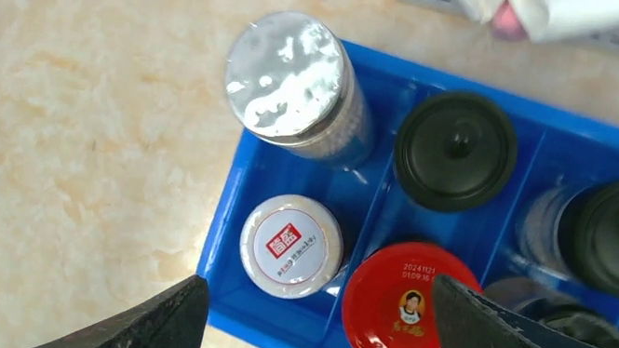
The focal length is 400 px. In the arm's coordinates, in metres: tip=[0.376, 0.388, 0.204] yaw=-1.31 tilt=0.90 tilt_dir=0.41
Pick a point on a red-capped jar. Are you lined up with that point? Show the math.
Red-capped jar: at (386, 306)
Spot straight below the gripper: (361, 257)
Offset right in the image ≈ 0.023 m
Offset up in the image ≈ -0.016 m
Image right, in the arm's axes = (cos(yaw), sin(yaw)) = (cos(-1.31), sin(-1.31)) = (0.258, -0.966)
Image up, in the arm's axes = (-sin(yaw), cos(yaw)) = (0.966, 0.258)
Move = offset right × image right + offset up × image up = 0.023 × (0.258, -0.966) + (-0.016) × (0.966, 0.258) = (-0.010, -0.026) m
Target = tip + move = (0.376, 0.388) + (-0.010, -0.026) = (0.366, 0.362) m
Distance to move = √((-0.010)² + (-0.026)²) = 0.028 m
Lined up (within 0.02 m)? 0.028 ≥ 0.02, so no
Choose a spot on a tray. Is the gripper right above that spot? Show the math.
Tray: at (575, 148)
Spot straight below the gripper: (361, 257)
Offset right in the image ≈ 0.135 m
Offset up in the image ≈ 0.070 m
Image right, in the arm's axes = (cos(yaw), sin(yaw)) = (cos(-1.31), sin(-1.31)) = (0.258, -0.966)
Image up, in the arm's axes = (-sin(yaw), cos(yaw)) = (0.966, 0.258)
Move = offset right × image right + offset up × image up = 0.135 × (0.258, -0.966) + 0.070 × (0.966, 0.258) = (0.102, -0.112) m
Target = tip + move = (0.376, 0.388) + (0.102, -0.112) = (0.478, 0.276) m
Distance to move = √(0.102² + (-0.112)²) = 0.151 m
Lined up (within 0.02 m)? 0.151 ≥ 0.02, so no
